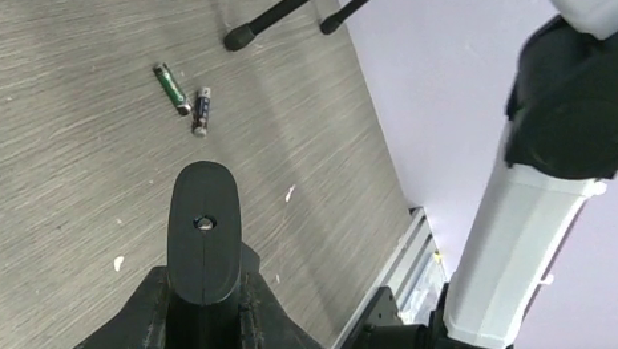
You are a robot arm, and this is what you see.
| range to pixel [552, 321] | 84.7 cm |
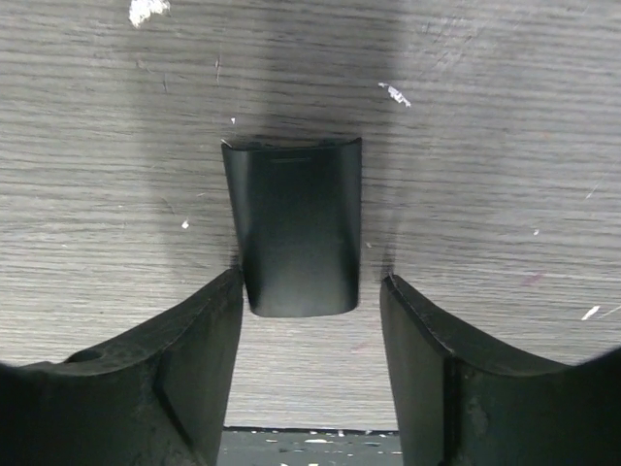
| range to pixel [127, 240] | 14.1 cm |
